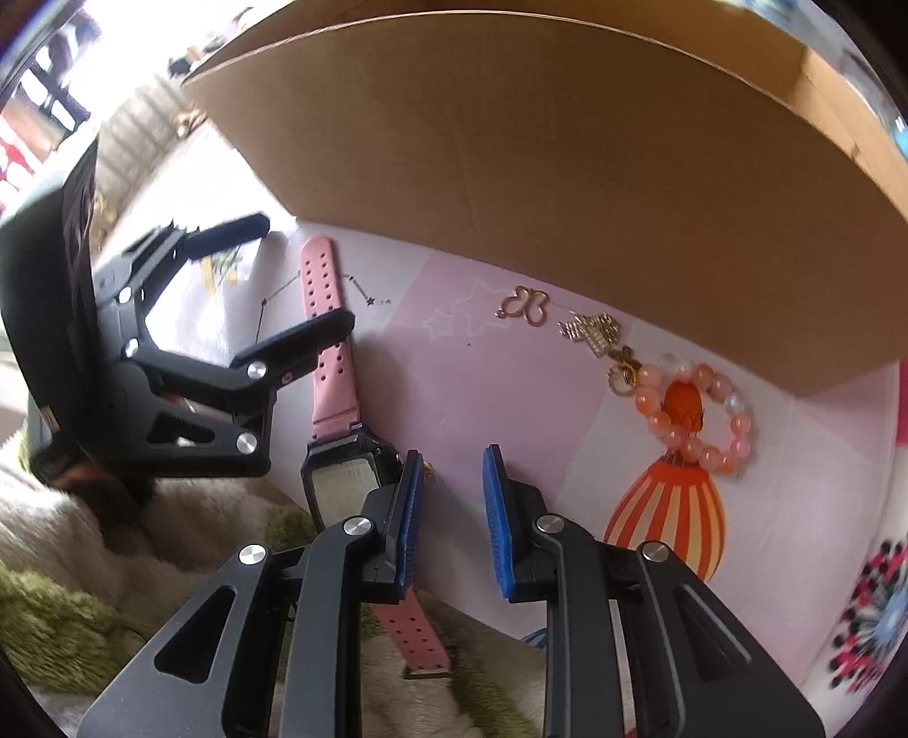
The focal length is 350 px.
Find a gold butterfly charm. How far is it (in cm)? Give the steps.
Pixel: (525, 304)
Opposite edges: (502, 300), (546, 311)
Apparent span = sqrt((546 - 502)^2 + (311 - 300)^2) = 45 px
Physical span ≈ 2.0 cm
Depth = focal length * physical span / apparent span = 350 * 2.0 / 45 = 15.6 cm
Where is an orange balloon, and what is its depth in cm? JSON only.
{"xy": [664, 517], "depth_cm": 11.7}
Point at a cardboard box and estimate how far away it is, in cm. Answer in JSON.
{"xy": [557, 171], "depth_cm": 9.2}
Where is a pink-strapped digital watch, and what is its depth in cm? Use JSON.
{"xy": [332, 364], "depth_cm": 15.5}
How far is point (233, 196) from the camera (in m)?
0.229
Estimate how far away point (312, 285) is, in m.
0.175
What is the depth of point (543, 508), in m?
0.088
